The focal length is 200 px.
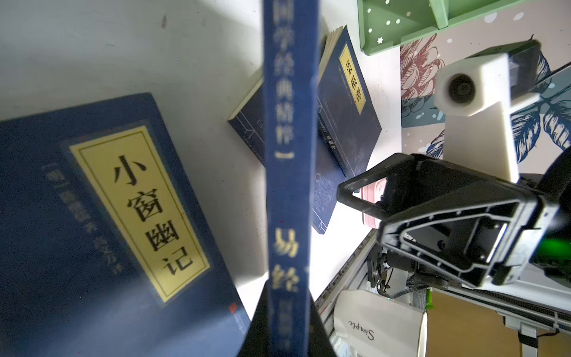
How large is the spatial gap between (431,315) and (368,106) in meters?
0.90

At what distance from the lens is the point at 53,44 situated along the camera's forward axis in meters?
0.09

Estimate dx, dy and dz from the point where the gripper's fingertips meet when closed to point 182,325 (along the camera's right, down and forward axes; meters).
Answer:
(-0.063, 0.038, 0.032)

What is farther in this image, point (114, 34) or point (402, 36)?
point (402, 36)

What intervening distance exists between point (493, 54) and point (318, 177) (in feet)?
0.56

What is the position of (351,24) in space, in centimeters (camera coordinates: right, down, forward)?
(11.3, -23.6, 33.9)

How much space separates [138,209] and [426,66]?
79.3 centimetres

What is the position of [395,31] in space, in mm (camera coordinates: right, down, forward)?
(187, -224, 337)

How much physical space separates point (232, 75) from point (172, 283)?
14.7 cm

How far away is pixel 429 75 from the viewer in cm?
61.3

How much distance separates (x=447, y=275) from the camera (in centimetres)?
13.6

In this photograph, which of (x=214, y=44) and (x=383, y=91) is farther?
(x=383, y=91)

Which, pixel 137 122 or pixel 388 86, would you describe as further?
pixel 388 86

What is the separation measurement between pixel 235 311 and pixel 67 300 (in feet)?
0.32

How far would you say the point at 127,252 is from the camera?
0.10 metres

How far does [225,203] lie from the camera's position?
0.535 ft

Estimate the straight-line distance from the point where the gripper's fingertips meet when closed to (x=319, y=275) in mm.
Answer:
209

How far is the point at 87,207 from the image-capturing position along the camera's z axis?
93 mm

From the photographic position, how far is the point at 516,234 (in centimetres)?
12.8

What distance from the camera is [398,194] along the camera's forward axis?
0.19 meters

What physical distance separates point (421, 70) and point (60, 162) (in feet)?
2.65

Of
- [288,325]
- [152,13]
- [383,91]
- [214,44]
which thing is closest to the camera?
[288,325]

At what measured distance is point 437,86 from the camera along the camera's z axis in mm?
155

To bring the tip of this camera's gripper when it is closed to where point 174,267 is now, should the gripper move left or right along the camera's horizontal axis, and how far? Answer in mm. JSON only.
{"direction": "left", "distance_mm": 65}

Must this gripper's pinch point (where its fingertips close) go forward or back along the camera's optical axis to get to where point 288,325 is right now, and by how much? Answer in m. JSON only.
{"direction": "back", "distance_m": 0.040}

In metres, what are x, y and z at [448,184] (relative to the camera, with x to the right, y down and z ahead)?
(0.130, 0.008, 0.159)

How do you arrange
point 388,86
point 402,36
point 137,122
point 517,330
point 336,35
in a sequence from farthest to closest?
point 517,330
point 388,86
point 402,36
point 336,35
point 137,122
